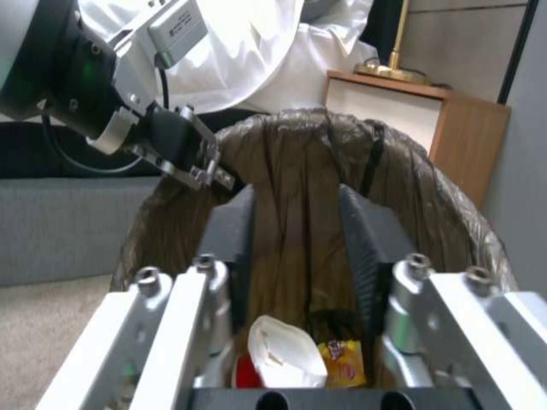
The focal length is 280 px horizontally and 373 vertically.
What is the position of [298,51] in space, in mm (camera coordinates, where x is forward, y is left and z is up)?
(764, -70, 319)

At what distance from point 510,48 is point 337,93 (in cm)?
43.9

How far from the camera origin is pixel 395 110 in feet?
2.060

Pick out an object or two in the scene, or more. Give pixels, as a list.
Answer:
- yellow wrapper (342,360)

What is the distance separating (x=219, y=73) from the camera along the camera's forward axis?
23.98 inches

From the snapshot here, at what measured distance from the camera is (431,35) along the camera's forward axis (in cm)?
86.1

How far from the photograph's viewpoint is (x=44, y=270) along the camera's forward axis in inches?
23.31

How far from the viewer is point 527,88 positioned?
676mm

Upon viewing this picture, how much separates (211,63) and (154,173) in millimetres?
248

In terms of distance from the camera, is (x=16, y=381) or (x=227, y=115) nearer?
(x=16, y=381)

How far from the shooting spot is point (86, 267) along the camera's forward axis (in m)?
0.628

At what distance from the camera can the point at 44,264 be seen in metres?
0.588

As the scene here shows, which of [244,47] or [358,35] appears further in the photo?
[358,35]

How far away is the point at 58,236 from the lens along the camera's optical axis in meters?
0.586

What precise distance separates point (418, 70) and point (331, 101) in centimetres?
34.6

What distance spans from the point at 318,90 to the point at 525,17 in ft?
1.681

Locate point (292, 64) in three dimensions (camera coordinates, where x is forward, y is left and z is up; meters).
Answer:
(0.752, -0.050, 0.287)
